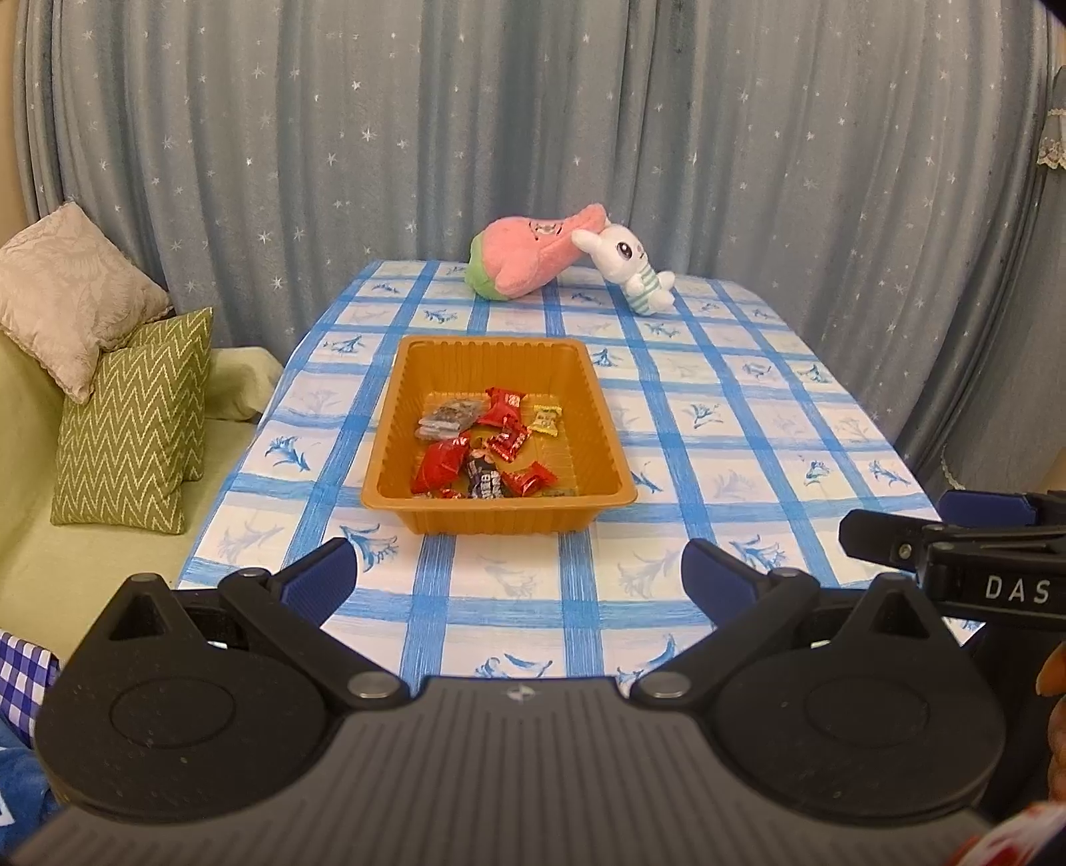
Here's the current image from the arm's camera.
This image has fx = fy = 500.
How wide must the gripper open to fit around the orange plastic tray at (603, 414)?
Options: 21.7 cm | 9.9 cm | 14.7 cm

21.7 cm

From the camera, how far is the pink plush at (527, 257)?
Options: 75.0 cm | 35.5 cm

75.0 cm

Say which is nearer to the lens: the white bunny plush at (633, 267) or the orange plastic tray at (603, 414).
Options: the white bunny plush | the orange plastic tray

the orange plastic tray

